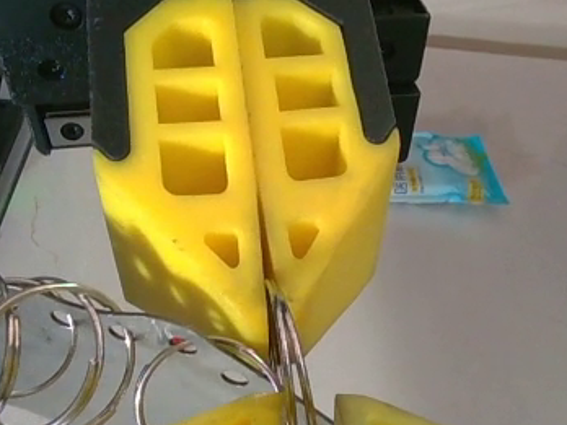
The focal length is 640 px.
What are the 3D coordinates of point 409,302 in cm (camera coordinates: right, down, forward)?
(8.2, 5.8, 41.5)

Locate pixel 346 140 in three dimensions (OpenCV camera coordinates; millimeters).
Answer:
(10, -12, 106)

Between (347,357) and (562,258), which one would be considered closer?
(347,357)

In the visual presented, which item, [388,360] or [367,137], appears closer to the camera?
[367,137]

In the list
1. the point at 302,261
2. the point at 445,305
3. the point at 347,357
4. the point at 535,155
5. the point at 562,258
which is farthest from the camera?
the point at 535,155

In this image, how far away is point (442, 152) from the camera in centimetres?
51.1

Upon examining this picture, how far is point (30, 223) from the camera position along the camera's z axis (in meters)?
0.427

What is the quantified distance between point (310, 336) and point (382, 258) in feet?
1.134

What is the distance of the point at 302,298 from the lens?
95 millimetres

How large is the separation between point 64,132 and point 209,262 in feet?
0.290

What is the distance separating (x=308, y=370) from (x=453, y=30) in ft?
1.639

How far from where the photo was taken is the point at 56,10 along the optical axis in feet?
0.442

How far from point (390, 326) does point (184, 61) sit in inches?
12.21

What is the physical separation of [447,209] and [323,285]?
406 mm

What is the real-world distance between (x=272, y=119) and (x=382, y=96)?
2.0cm

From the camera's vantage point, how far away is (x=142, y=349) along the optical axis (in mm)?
107

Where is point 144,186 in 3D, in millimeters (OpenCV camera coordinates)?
(-21, -4, 98)

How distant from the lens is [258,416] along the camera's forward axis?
0.082 m

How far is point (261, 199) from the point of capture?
0.100 meters

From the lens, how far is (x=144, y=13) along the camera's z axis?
0.115 meters

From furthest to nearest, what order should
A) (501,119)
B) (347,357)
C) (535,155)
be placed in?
(501,119) → (535,155) → (347,357)

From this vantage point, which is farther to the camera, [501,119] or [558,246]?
[501,119]

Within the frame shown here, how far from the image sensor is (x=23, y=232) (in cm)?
42.1
